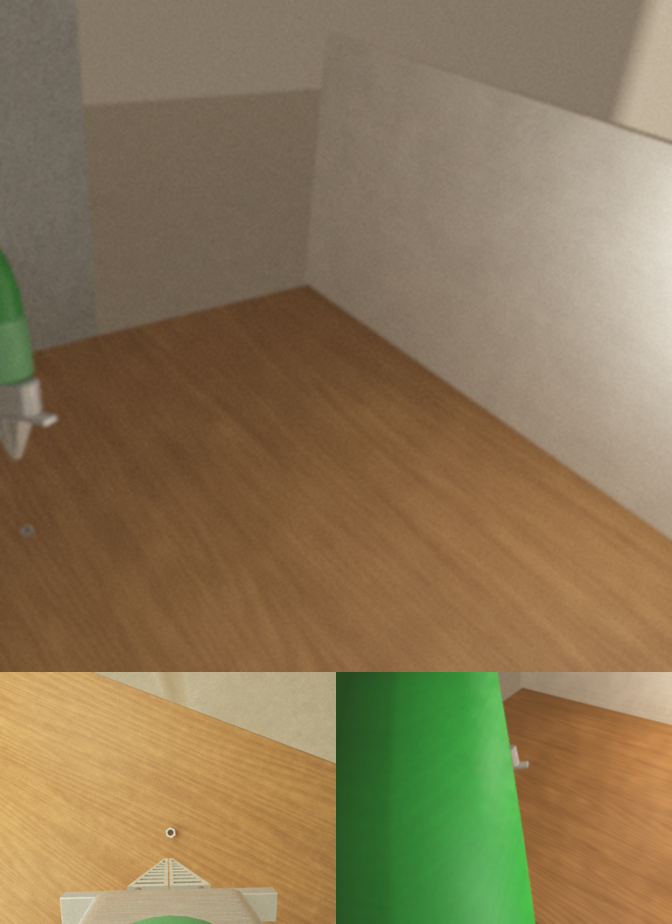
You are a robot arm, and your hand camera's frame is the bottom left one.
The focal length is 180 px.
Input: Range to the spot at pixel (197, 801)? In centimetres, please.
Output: About 24.8 centimetres.
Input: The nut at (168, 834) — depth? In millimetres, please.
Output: Roughly 249 millimetres from the viewpoint.
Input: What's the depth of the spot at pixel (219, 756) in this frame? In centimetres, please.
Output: Estimated at 24.5 centimetres.
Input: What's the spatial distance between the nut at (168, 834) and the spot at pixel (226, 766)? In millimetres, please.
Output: My estimate is 121 millimetres.
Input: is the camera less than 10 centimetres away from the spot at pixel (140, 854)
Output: No.
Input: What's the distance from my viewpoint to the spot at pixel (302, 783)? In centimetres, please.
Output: Roughly 22.3 centimetres from the viewpoint.
